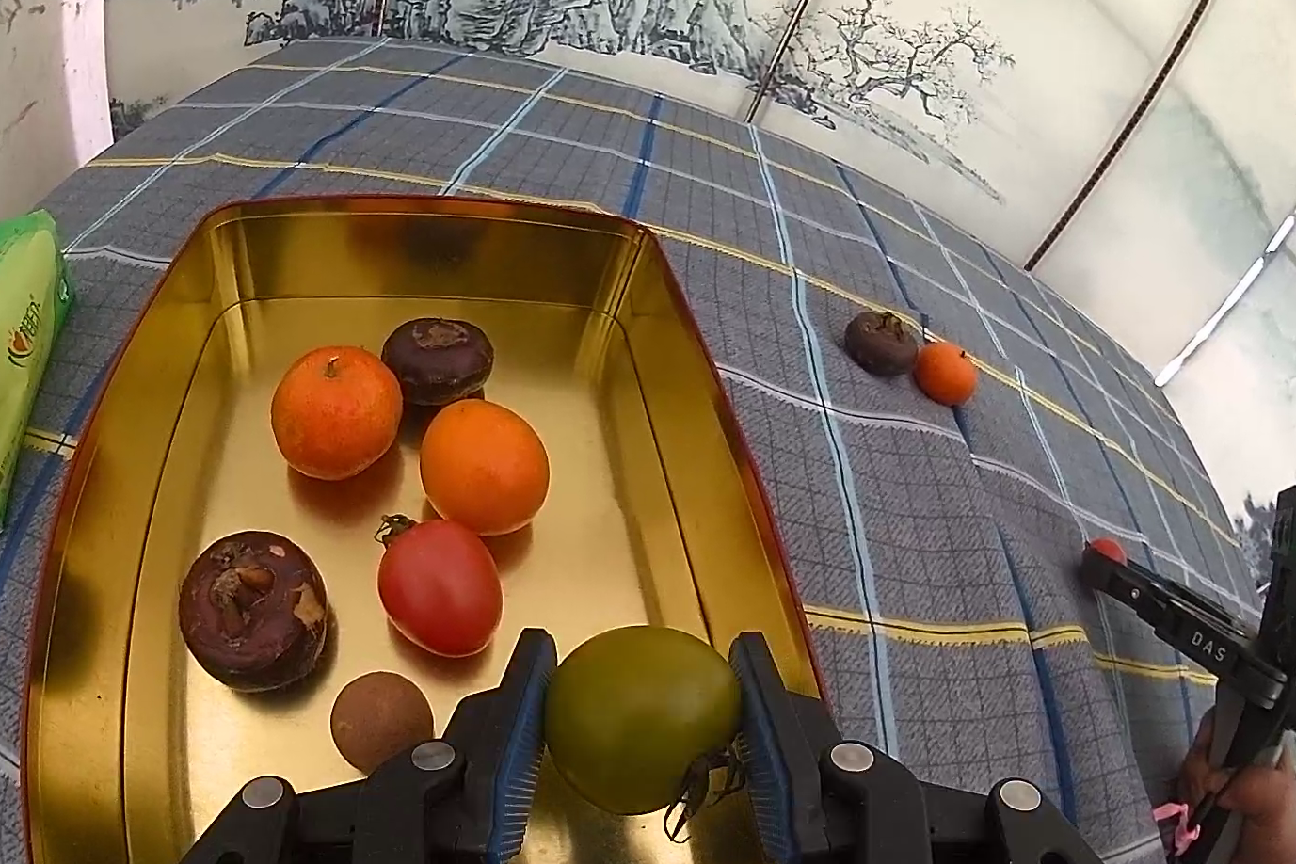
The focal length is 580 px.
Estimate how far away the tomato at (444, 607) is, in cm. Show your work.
Physical size ≈ 3.4 cm
Edge pixels: (423, 521), (456, 656)
Apparent size = sqrt((456 - 423)^2 + (656 - 521)^2) = 139 px
Depth = focal length * physical size / apparent size = 580 * 3.4 / 139 = 14.2 cm
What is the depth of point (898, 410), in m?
0.27
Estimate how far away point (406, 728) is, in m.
0.12
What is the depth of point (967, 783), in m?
0.17
